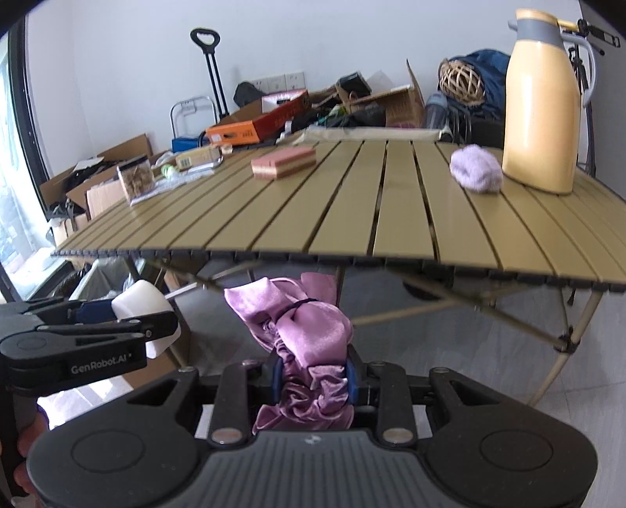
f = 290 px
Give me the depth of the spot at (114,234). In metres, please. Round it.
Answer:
It's 0.41 m away.
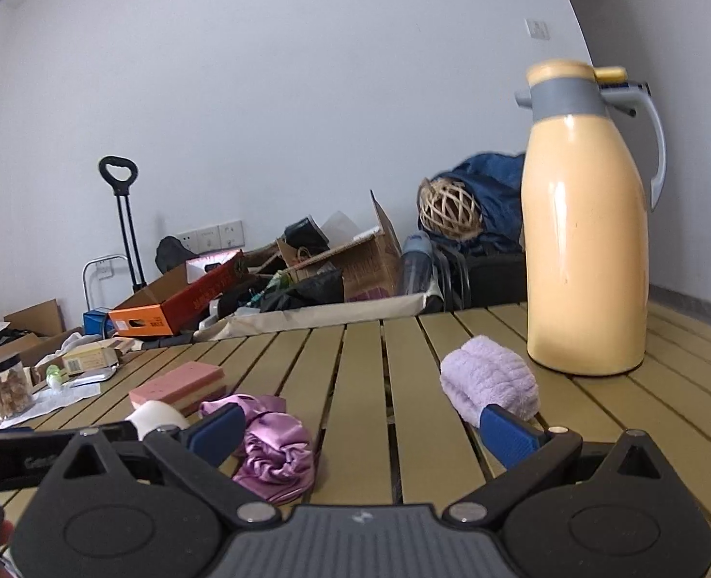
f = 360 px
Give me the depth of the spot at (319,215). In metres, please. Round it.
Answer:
It's 1.16 m away.
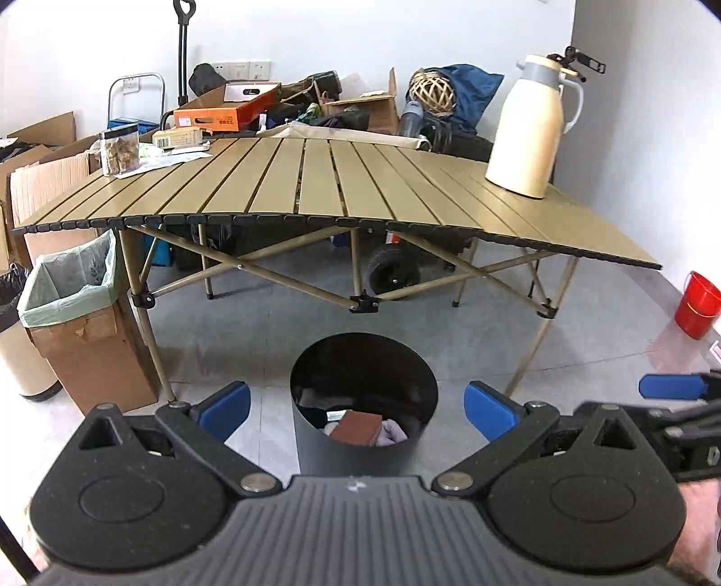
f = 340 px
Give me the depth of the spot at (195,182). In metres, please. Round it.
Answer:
It's 0.46 m away.
